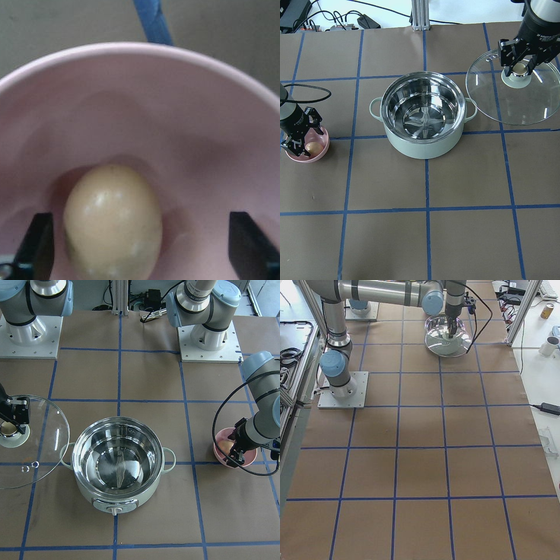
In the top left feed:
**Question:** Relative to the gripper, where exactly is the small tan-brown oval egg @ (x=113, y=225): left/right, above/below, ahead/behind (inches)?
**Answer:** 0.5 in to the left, 0.5 in up, 1.0 in back

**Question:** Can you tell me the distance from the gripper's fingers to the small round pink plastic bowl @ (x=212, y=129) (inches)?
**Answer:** 2.2 in

